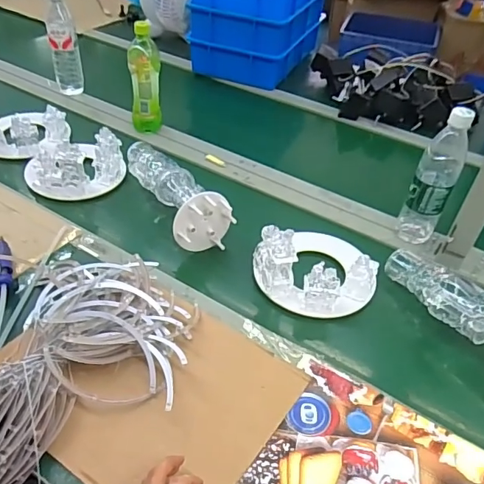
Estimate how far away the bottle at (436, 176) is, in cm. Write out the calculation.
Opposite edges: (464, 106), (406, 242)
Actual size ≈ 24.7 cm
Size in the image = √((464 - 406)² + (242 - 106)²) = 148 px
Focal length ≈ 470 px
Distance = focal length · actual size / size in the image = 470 · 24.7 / 148 = 78.4 cm
